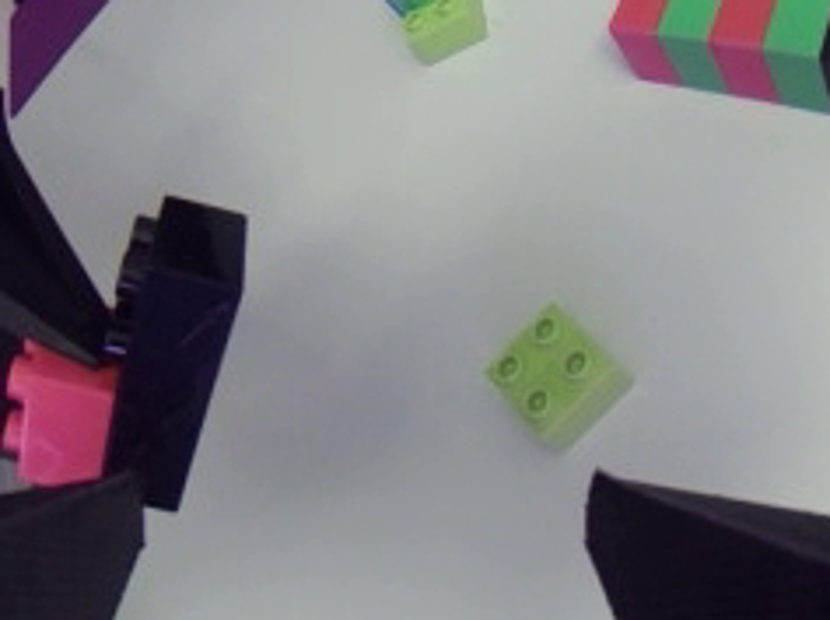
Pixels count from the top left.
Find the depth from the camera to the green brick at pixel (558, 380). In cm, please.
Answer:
23.1 centimetres.
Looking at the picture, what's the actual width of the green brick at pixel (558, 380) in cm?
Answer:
3.6 centimetres.
